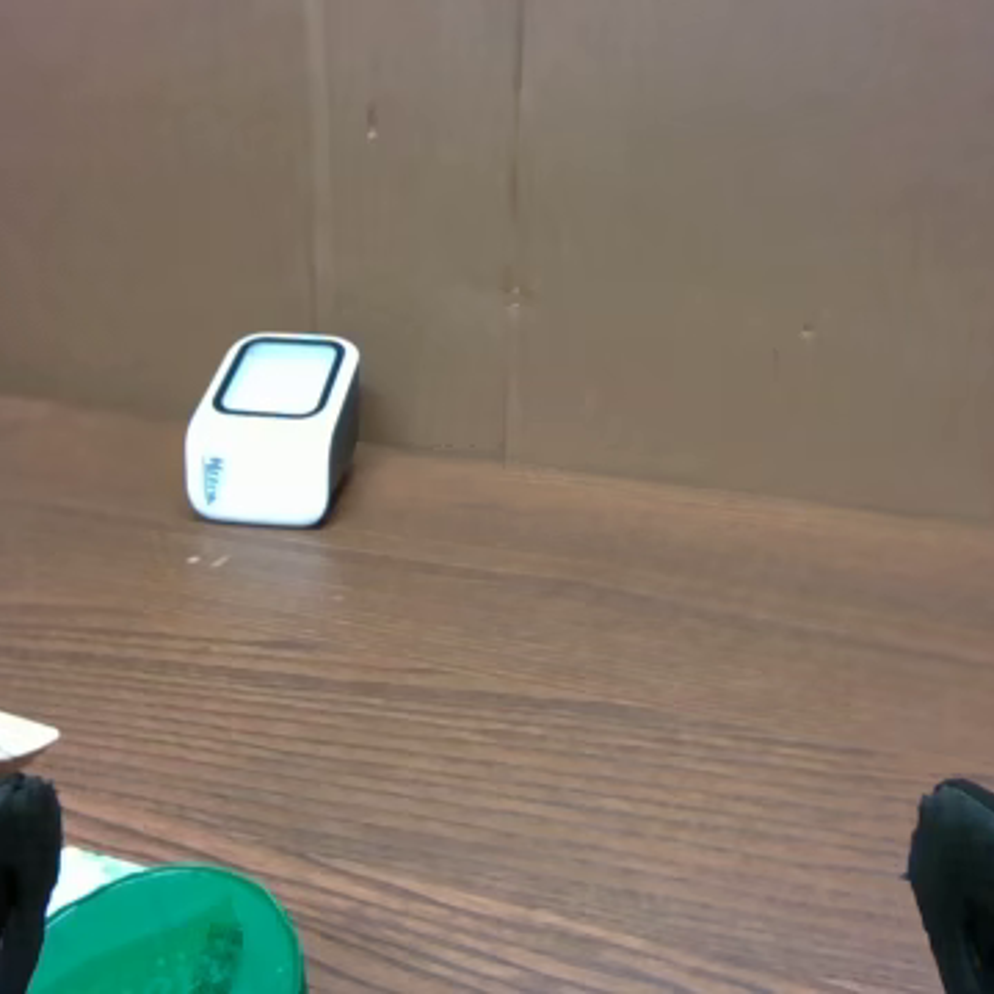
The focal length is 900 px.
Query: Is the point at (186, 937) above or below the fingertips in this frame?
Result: In the frame, the point at (186, 937) is below the fingertips.
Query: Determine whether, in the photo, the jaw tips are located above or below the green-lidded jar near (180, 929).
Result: In the photo, the jaw tips are above the green-lidded jar near (180, 929).
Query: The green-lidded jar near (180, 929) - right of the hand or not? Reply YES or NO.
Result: NO.
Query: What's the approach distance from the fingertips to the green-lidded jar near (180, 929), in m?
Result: Something like 0.068 metres.
